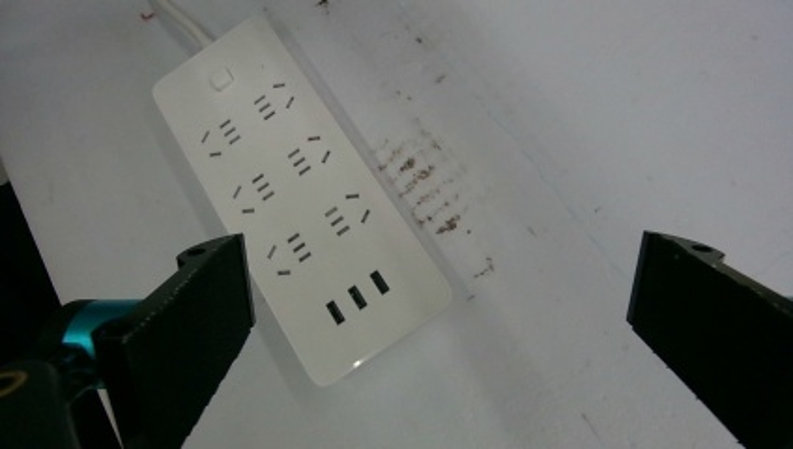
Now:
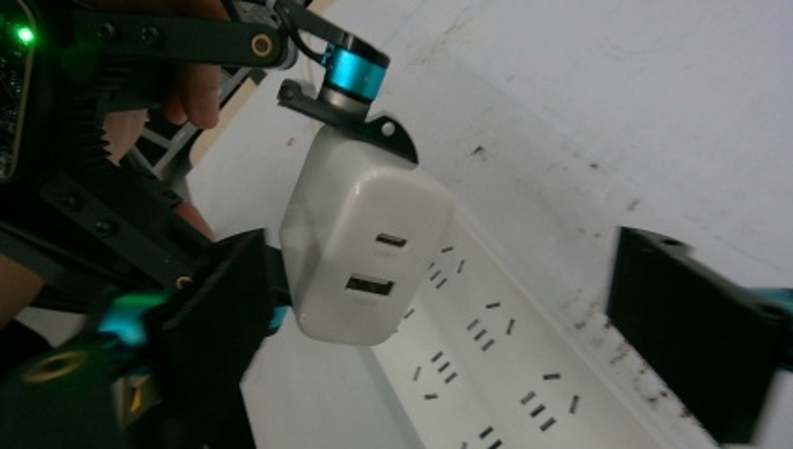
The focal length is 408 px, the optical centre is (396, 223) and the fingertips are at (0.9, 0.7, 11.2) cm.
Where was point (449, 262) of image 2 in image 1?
[280, 97]
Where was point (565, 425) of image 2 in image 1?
[356, 231]
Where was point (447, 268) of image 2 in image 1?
[278, 102]
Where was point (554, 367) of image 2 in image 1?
[355, 190]
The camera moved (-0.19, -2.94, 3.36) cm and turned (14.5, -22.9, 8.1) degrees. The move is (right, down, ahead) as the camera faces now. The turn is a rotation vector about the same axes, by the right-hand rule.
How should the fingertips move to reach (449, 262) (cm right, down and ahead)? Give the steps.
Match in image 1: (280, 97)
Lens distortion: small
Without the rotation = (280, 97) rotated by (-14.5, 22.9, -8.1) degrees = (440, 212)
Parallax in y = 212 - 262 = -50 px
Pixels from centre = 212 - 223 = -11 px
Depth = (focal length * move down - pixels from centre * move ahead) / parallax = (408 * (-2.94) - (-11) * 3.36) / (-50) = (-1199.52 - (-36.96)) / (-50) = -1162.56 / (-50) = 23.3 cm
Right of the camera = (x - centre x) * depth / focal length = (449 - 396) * 23.3 / 408 = 3.0 cm
Down from the camera = (y - centre y) * depth / focal length = (262 - 223) * 23.3 / 408 = 2.2 cm
Offset = (right, down, depth) - fingertips = (3.0, 2.2, 23.3) - (0.9, 0.7, 11.2) = (2.1, 1.5, 12.1) cm
Between the fingers? no
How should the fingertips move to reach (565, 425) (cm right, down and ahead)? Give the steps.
Match in image 1: (356, 231)
Lens distortion: small
Without the rotation = (356, 231) rotated by (-14.5, 22.9, -8.1) degrees = (535, 335)
Parallax in y = 335 - 425 = -90 px
Pixels from centre = 335 - 223 = 112 px
Depth = (focal length * move down - pixels from centre * move ahead) / parallax = (408 * (-2.94) - 112 * 3.36) / (-90) = (-1199.52 - 376.32) / (-90) = -1575.84 / (-90) = 17.5 cm
Right of the camera = (x - centre x) * depth / focal length = (565 - 396) * 17.5 / 408 = 7.2 cm
Down from the camera = (y - centre y) * depth / focal length = (425 - 223) * 17.5 / 408 = 8.7 cm
Offset = (right, down, depth) - fingertips = (7.2, 8.7, 17.5) - (0.9, 0.7, 11.2) = (6.3, 8.0, 6.3) cm
Between the fingers? no
